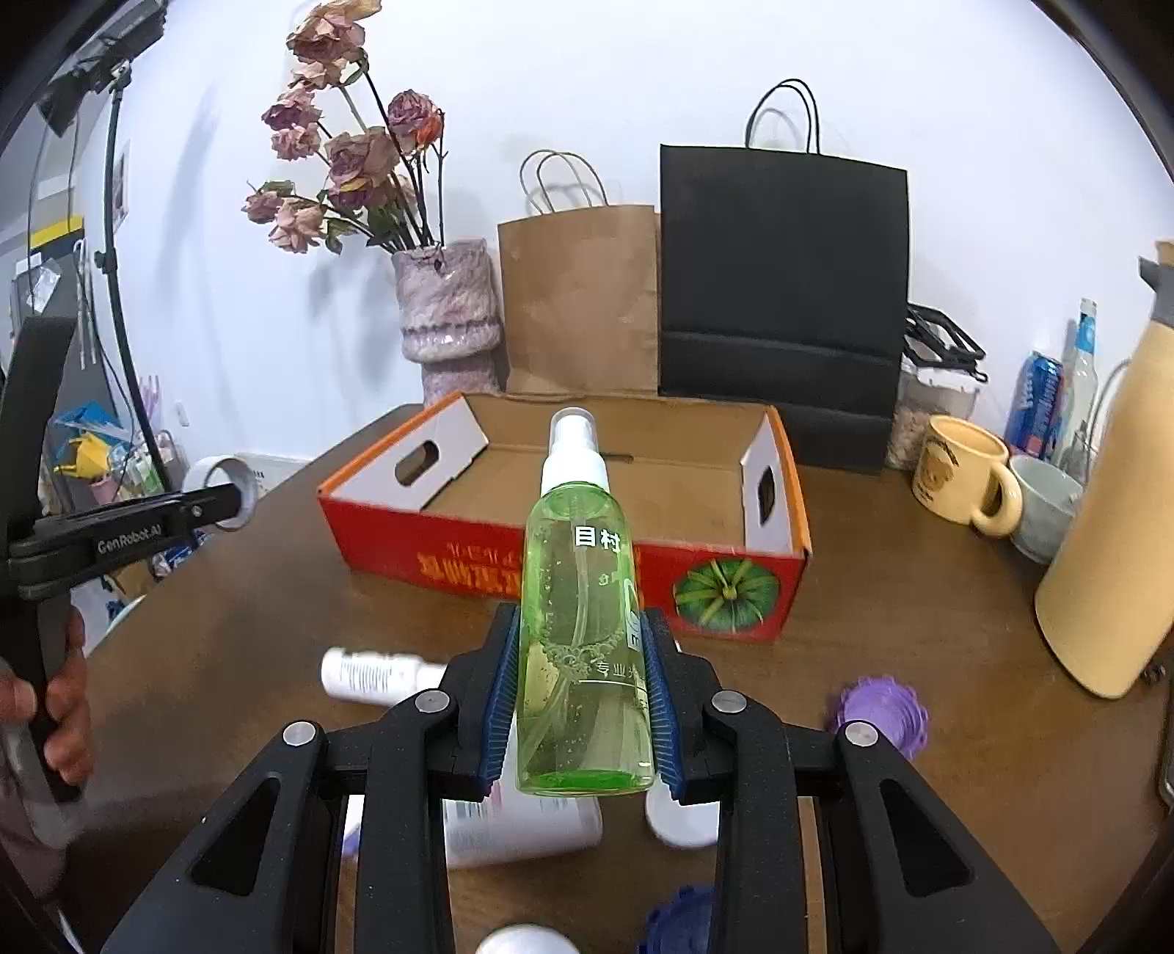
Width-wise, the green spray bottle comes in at 2.8 centimeters.
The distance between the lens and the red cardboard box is 42.6 centimeters.
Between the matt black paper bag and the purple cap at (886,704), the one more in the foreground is the purple cap.
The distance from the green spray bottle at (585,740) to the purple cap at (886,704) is 19.2 centimeters.
